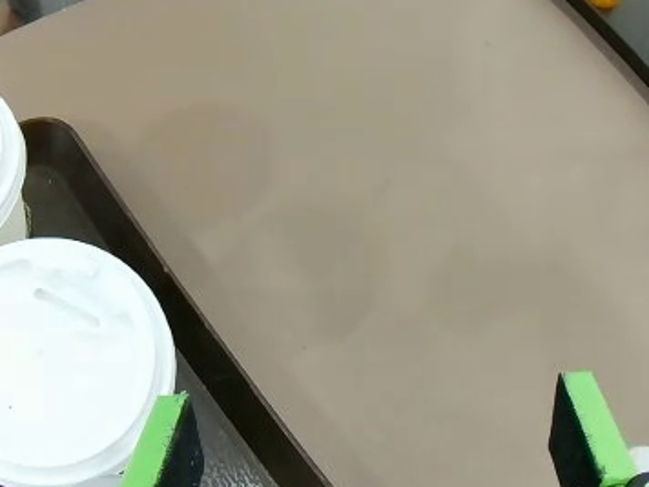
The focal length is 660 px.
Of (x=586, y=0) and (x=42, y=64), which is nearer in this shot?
(x=42, y=64)

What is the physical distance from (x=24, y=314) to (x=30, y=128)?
20.6 cm

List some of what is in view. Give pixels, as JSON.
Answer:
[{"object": "lidded paper cups", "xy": [44, 371]}]

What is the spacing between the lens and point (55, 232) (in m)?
0.398

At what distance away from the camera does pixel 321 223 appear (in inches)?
17.75

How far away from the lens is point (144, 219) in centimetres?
42.0

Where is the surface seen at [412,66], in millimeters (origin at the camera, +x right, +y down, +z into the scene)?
(74, -145, 530)

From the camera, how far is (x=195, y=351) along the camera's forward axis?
380 mm

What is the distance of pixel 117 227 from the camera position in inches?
15.48

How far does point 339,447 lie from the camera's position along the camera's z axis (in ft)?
1.286

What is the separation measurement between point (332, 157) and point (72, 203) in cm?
18.6

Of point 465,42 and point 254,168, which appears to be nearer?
point 254,168

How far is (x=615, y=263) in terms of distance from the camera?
0.499m

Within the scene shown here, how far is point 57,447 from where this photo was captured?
0.217 metres

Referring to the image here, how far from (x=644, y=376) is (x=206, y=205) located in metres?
0.351

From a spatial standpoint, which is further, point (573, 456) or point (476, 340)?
point (476, 340)

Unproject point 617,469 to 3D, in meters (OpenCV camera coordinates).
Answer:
(0.056, 0.043, 0.112)

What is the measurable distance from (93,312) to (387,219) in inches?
10.37
